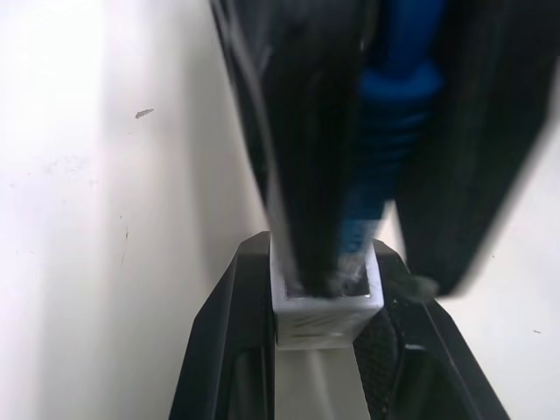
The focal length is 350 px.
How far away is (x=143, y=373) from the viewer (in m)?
0.089

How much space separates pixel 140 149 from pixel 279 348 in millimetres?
80

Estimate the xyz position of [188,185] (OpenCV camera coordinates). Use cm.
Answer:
(-3.0, -0.9, 11.3)

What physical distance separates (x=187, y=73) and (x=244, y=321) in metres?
0.105

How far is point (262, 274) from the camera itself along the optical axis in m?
0.069

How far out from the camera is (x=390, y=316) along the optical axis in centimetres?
6.2

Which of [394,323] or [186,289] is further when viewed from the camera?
[186,289]

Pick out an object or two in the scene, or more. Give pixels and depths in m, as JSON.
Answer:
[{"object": "white coupler", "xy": [328, 308], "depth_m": 0.063}]

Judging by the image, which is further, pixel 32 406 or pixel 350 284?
pixel 32 406

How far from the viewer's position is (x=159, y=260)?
102 millimetres

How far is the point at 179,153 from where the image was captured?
118 millimetres

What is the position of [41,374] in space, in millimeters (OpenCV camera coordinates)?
(-63, 43, 89)

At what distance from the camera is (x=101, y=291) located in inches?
3.87

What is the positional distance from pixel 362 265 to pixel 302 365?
0.036 metres

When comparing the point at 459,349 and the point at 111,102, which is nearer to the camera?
the point at 459,349

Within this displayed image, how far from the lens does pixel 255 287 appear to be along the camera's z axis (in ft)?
0.217

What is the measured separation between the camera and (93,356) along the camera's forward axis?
0.091 metres
